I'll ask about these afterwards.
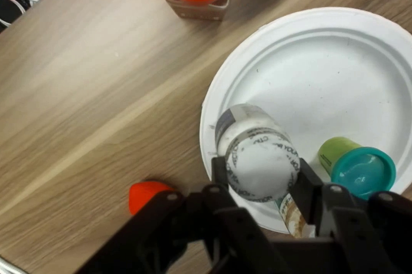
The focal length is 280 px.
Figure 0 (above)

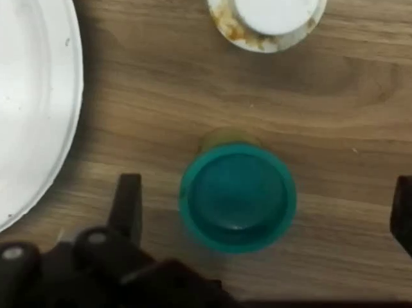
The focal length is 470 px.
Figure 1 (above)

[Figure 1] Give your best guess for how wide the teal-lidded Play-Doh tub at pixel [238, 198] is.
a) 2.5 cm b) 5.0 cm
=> b
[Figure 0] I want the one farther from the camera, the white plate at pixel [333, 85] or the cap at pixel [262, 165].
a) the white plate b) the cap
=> a
